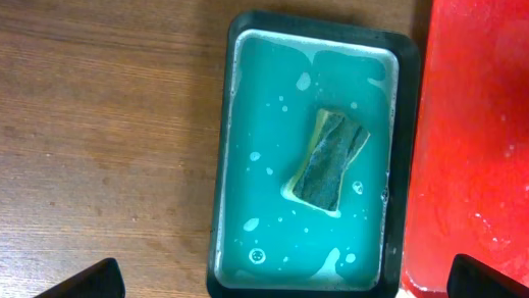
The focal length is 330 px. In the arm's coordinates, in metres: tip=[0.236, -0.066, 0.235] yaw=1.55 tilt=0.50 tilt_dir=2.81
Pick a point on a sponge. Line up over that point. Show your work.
Sponge: at (338, 140)
Where the gripper would land: (248, 194)
Error right in the picture ≈ 0.089 m
Error up in the picture ≈ 0.055 m
Picture right, in the arm's axes = (cos(yaw), sin(yaw)) = (cos(1.55), sin(1.55)) = (0.021, 1.000)
Picture up, in the arm's axes = (-sin(yaw), cos(yaw)) = (-1.000, 0.021)
Move = error right × picture right + error up × picture up = 0.089 × (0.021, 1.000) + 0.055 × (-1.000, 0.021) = (-0.053, 0.090) m
Goal = tip + move = (0.236, -0.066) + (-0.053, 0.090) = (0.183, 0.024) m
Distance to move = √((-0.053)² + 0.090²) = 0.104 m
Lined up already (within 0.02 m)? 0.104 ≥ 0.02, so no
